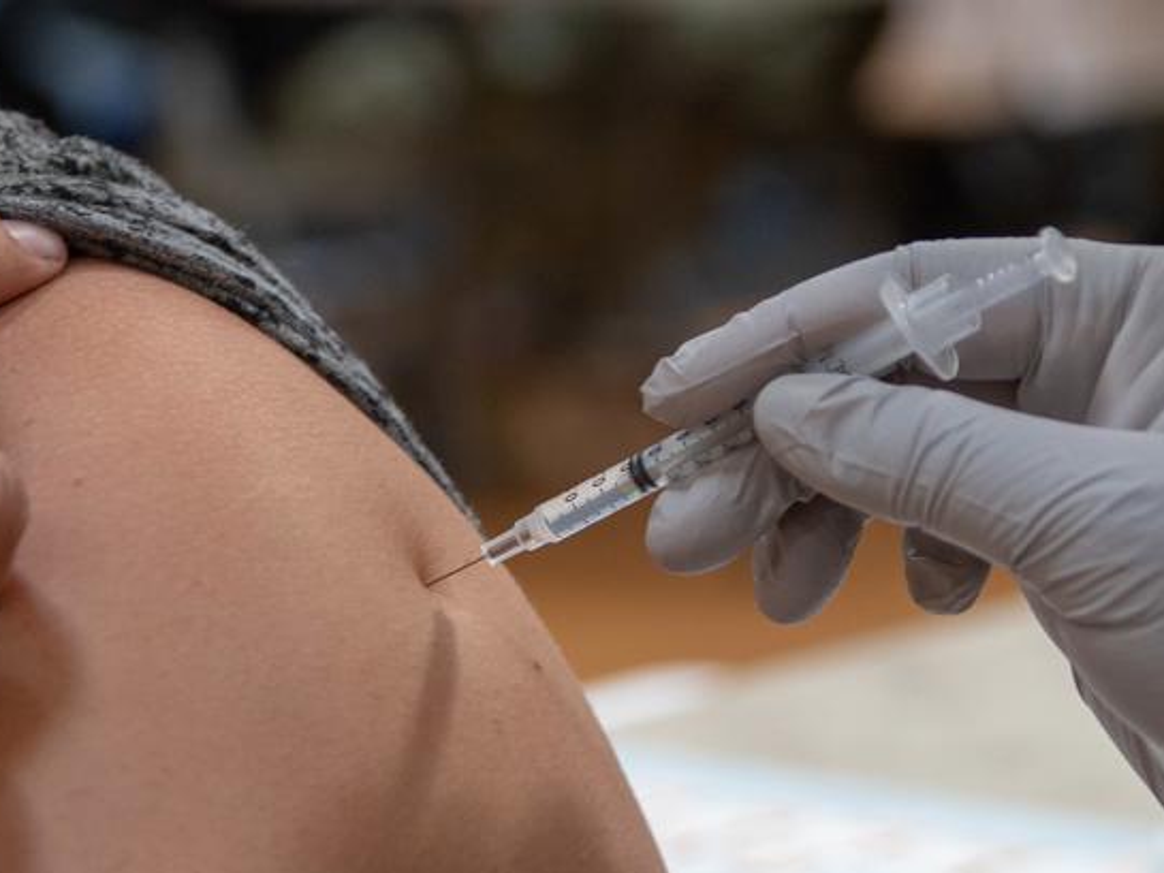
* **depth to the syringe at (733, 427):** 63 cm
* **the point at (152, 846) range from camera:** 54 cm
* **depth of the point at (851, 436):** 59 cm
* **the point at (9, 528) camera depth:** 54 cm
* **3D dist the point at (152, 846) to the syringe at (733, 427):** 15 cm
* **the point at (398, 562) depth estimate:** 58 cm
